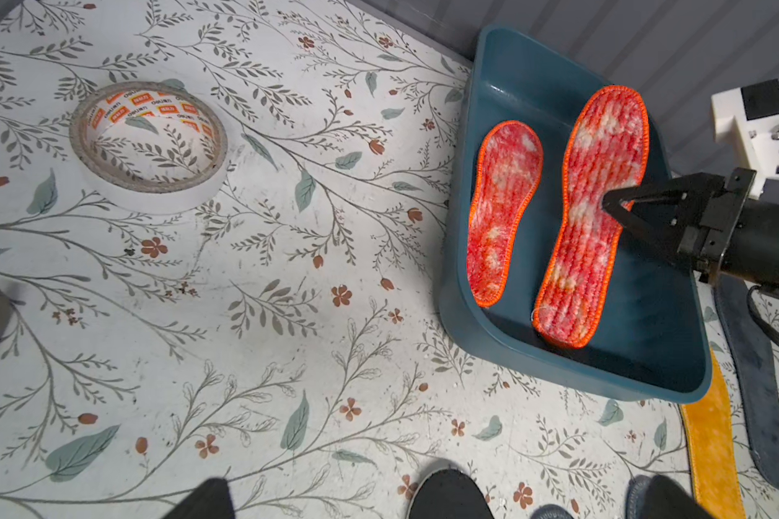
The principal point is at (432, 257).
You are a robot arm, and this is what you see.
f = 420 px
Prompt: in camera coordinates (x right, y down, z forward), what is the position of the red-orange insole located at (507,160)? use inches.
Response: 3.0, -4.0, 17.4

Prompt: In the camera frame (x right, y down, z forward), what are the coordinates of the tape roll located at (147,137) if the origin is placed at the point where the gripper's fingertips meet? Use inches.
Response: -8.3, -5.4, 8.3

